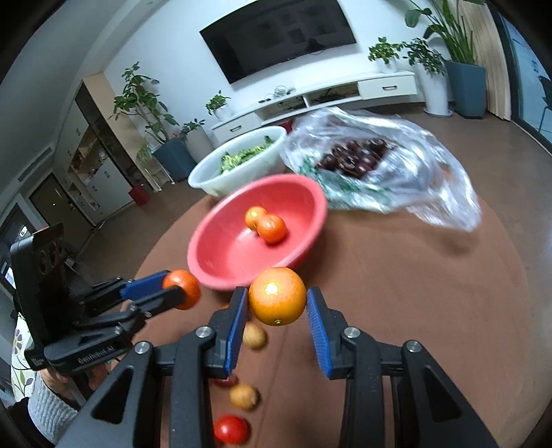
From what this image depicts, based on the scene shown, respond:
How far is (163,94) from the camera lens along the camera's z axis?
1936 millimetres

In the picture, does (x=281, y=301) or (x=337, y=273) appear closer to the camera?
(x=281, y=301)

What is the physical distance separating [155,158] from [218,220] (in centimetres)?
291.7

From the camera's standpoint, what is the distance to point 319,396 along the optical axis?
0.149 metres

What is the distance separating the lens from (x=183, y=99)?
1.981 m

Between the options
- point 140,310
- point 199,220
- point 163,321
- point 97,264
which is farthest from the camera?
point 97,264

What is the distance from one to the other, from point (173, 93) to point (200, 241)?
2.700 m

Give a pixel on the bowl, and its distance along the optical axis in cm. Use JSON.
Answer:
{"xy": [235, 255], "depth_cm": 32.0}

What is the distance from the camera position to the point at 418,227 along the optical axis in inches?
8.76

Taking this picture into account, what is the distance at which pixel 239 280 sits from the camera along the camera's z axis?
0.203m

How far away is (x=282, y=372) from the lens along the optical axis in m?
0.179

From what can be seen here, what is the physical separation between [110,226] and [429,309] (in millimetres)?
4556

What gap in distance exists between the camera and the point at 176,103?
6.643 feet

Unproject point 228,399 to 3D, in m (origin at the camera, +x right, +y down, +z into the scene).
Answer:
(-0.052, 0.169, 0.173)

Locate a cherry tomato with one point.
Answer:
(230, 429)

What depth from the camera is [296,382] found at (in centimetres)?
16.6

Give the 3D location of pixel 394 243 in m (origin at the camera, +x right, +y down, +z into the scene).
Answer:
(0.141, 0.004, 0.225)

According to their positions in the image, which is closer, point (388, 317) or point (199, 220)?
point (388, 317)

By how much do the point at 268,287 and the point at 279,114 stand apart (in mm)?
2239
